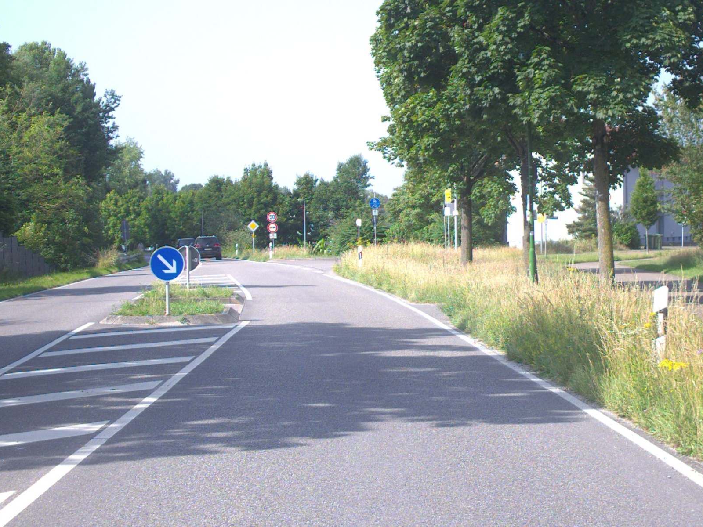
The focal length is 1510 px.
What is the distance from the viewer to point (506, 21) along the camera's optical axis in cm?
2803

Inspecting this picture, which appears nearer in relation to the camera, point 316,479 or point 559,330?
point 316,479

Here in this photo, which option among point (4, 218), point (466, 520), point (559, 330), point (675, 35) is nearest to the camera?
point (466, 520)

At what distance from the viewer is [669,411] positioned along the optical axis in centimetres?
1157

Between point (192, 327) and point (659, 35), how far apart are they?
357 inches

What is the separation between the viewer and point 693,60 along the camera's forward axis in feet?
80.1

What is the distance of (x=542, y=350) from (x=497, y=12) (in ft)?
38.6

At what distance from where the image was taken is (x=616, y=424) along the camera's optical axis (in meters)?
12.6

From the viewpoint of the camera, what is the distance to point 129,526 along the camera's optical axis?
319 inches

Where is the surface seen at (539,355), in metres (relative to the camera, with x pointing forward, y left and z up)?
(17.45, -2.18, -1.06)

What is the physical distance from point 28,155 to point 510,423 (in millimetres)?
58586

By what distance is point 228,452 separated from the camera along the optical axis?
1090cm

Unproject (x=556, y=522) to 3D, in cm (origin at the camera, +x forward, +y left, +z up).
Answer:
(845, -115, -144)

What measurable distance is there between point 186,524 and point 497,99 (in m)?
19.2

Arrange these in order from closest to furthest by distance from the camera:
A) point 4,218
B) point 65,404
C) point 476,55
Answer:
point 65,404 → point 476,55 → point 4,218

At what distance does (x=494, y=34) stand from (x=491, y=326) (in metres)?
5.95

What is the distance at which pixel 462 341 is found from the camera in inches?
883

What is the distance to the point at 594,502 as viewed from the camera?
8887mm

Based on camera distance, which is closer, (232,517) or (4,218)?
(232,517)

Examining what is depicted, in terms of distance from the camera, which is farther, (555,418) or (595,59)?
(595,59)

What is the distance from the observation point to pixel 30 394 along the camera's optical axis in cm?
1501

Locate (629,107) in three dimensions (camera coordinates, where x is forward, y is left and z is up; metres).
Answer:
(24.66, -4.56, 2.54)

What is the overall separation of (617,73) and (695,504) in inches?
683
